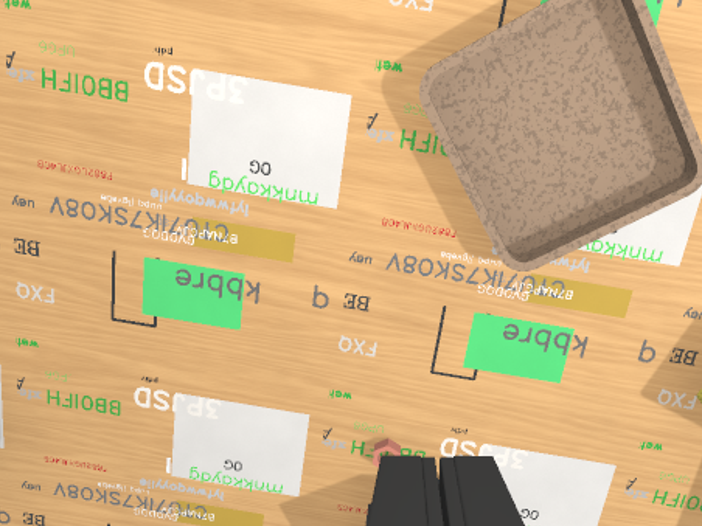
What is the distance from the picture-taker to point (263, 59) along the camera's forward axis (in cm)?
34.0

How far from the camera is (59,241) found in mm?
382

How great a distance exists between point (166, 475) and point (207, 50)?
0.258 meters

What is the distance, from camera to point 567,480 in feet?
1.281

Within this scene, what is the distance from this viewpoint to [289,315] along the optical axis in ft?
1.245

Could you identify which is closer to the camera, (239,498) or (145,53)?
(145,53)

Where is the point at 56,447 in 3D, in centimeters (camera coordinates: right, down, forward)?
(-18.4, 11.6, 42.4)

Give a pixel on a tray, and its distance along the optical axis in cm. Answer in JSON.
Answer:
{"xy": [566, 121], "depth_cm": 32.7}

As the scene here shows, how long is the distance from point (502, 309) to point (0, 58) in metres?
0.295

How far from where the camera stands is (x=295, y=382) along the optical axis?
0.392 m

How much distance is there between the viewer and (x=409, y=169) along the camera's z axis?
13.66 inches

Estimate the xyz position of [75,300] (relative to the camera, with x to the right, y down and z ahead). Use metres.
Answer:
(-0.158, 0.022, 0.392)

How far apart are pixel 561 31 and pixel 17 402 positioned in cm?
37.8

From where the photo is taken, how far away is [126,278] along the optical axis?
0.384 meters

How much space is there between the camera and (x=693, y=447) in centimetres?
37.5

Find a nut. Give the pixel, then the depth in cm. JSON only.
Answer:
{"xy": [384, 447], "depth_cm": 38.8}

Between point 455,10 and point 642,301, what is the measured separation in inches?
7.25
